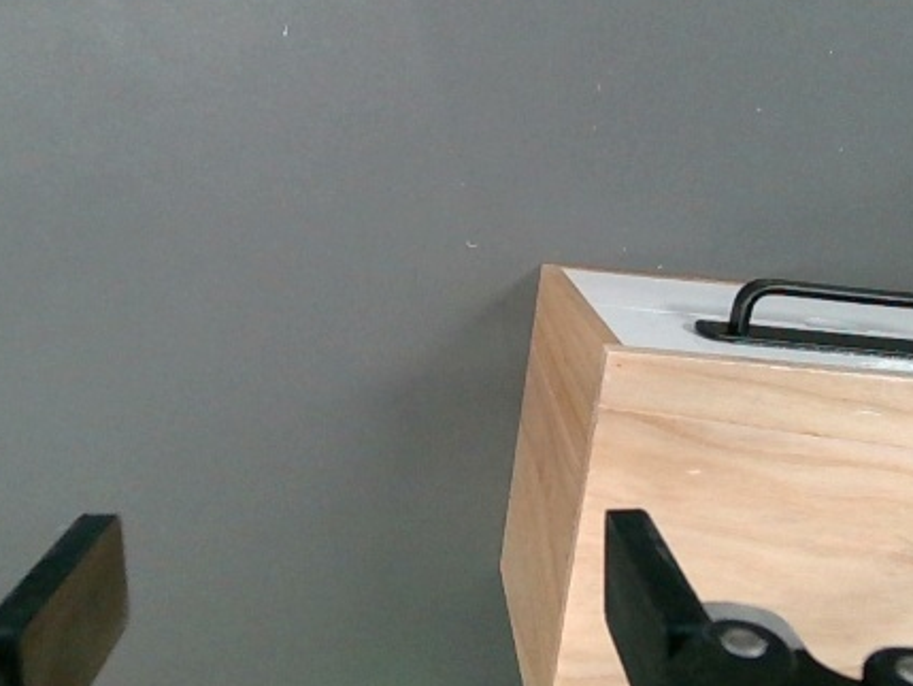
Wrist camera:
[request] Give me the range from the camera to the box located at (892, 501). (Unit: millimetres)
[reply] 435 millimetres
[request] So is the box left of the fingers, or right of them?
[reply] right
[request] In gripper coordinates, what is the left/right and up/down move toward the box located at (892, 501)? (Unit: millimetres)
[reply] 262 millimetres to the right, 93 millimetres down
